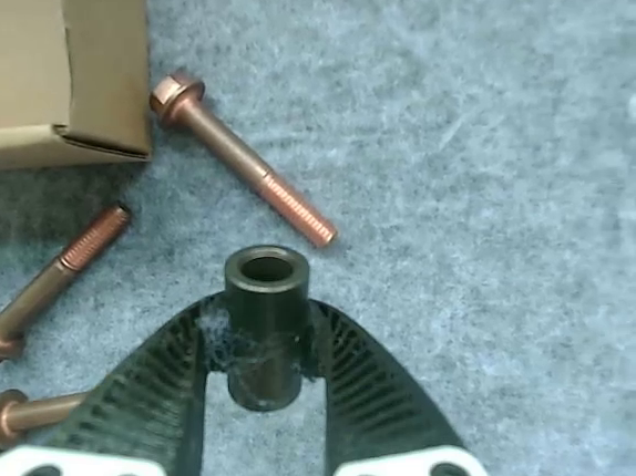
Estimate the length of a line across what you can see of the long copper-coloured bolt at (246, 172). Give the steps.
Real size ≈ 6.5 cm
Edges: (163, 81), (301, 232)
Size in the image = √((301 - 163)² + (232 - 81)²) = 205 px
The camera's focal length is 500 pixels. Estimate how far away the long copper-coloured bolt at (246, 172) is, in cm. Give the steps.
Depth = focal length × real size / size in the image = 500 × 6.5 / 205 = 15.9 cm
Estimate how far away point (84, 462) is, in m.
0.073
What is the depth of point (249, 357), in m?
0.102
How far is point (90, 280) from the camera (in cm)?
18.2
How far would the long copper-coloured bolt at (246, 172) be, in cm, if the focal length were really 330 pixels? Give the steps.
Depth = focal length × real size / size in the image = 330 × 6.5 / 205 = 10.5 cm
